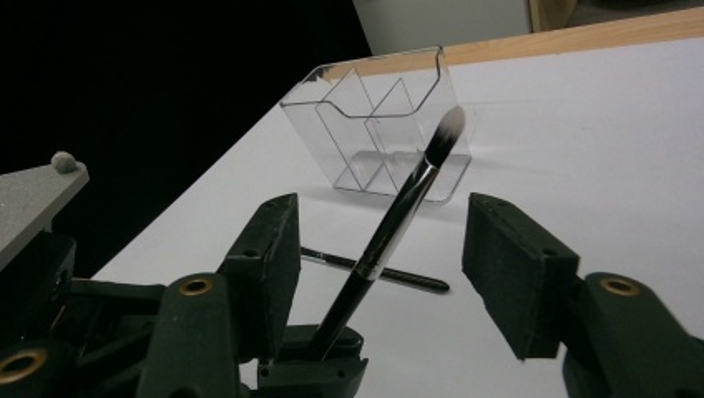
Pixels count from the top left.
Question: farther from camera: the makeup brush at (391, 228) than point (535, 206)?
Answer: No.

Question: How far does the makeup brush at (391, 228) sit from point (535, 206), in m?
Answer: 0.188

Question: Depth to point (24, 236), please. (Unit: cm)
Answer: 8.8

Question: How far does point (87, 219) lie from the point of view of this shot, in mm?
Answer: 920

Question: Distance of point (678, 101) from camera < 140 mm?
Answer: No.

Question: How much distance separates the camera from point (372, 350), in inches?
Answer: 8.7

